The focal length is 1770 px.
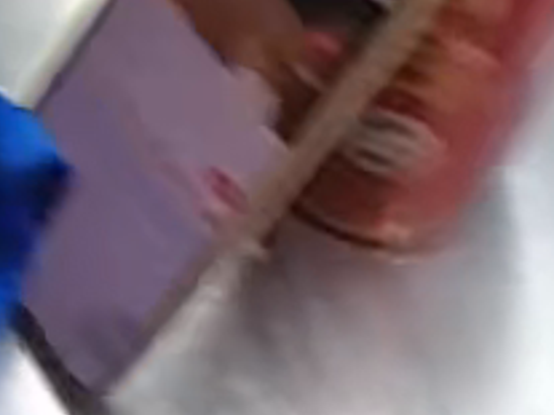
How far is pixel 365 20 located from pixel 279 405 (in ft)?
0.43

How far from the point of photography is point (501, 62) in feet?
1.47

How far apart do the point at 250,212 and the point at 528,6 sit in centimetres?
8.5

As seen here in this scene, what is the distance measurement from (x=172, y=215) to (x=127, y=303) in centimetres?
2.8

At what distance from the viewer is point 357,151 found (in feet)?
1.60

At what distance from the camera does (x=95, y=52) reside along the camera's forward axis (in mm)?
456

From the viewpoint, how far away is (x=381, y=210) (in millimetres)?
508

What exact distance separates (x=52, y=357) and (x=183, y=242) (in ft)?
0.18

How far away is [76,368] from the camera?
469mm

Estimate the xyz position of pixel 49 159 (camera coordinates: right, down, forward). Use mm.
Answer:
(-58, -12, 451)

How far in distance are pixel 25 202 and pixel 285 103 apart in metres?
0.08

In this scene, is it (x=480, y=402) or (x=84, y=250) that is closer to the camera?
(x=84, y=250)

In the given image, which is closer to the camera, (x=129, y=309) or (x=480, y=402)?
(x=129, y=309)

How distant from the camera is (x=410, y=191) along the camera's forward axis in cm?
50.0

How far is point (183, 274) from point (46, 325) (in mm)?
46

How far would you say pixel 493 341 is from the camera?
0.53m

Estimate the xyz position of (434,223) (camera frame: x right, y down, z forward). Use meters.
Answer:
(0.046, 0.005, 0.518)

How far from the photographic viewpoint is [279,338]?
1.652 feet

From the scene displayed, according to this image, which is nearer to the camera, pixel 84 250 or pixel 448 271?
pixel 84 250

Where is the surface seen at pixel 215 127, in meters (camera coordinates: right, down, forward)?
(-0.015, -0.020, 0.437)

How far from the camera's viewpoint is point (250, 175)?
433 millimetres
